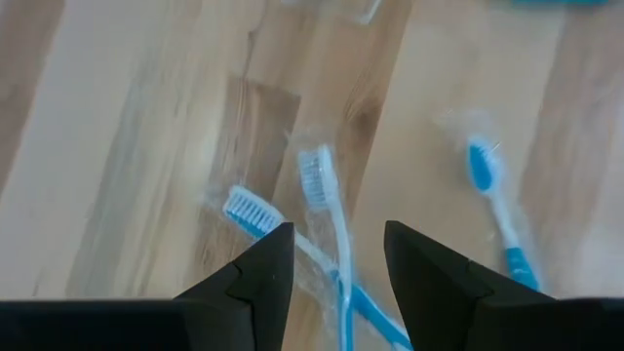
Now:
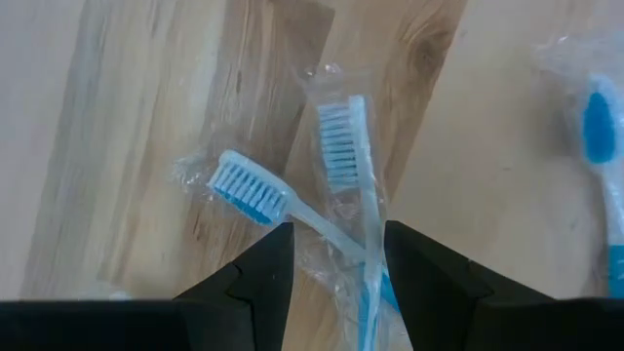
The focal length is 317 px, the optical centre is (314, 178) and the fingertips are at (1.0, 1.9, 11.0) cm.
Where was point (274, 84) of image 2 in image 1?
[261, 145]
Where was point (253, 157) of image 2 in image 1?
[252, 191]
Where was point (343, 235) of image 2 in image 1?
[317, 249]
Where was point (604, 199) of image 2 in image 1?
[495, 215]
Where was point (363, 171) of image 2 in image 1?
[333, 196]
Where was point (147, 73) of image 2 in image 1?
[170, 141]
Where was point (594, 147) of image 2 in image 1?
[480, 180]
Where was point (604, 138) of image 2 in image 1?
[485, 174]
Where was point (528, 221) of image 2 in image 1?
[448, 234]
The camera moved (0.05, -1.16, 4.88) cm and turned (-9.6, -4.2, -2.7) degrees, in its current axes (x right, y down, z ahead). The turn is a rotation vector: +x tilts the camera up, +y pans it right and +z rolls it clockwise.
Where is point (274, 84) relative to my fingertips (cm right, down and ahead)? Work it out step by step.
Same point in image 1: (261, 145)
Lens distortion: small
Corrected for the turn = (261, 145) rotated by (9.6, 4.2, 2.7) degrees = (286, 88)
Parallax in x = 286 - 274 = 12 px
Pixels from centre = 286 - 314 = -28 px
Depth = (focal length * move right - pixels from centre * move ahead) / parallax = (317 * 0.05 - (-28) * 4.88) / 12 = (15.85 - (-136.64)) / 12 = 152.49 / 12 = 12.7 cm
Right of the camera = (x - centre x) * depth / focal length = (274 - 314) * 12.7 / 317 = -1.6 cm
Down from the camera = (y - centre y) * depth / focal length = (84 - 178) * 12.7 / 317 = -3.8 cm
From the fingertips = (right, down, depth) - fingertips = (-1.6, -3.8, 12.7) - (1.0, 1.9, 11.0) = (-2.6, -5.7, 1.7) cm
Between the fingers? no
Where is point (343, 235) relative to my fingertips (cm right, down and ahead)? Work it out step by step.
Same point in image 1: (317, 249)
Lens distortion: small
Corrected for the turn = (317, 249) rotated by (9.6, 4.2, 2.7) degrees = (338, 195)
Parallax in y = 195 - 235 = -40 px
Pixels from centre = 195 - 178 = 17 px
Depth = (focal length * move down - pixels from centre * move ahead) / parallax = (317 * (-1.16) - 17 * 4.88) / (-40) = (-367.72 - 82.96) / (-40) = -450.68 / (-40) = 11.3 cm
Right of the camera = (x - centre x) * depth / focal length = (343 - 314) * 11.3 / 317 = 1.0 cm
Down from the camera = (y - centre y) * depth / focal length = (235 - 178) * 11.3 / 317 = 2.0 cm
From the fingertips = (right, down, depth) - fingertips = (1.0, 2.0, 11.3) - (1.0, 1.9, 11.0) = (0.0, 0.1, 0.3) cm
Between the fingers? yes
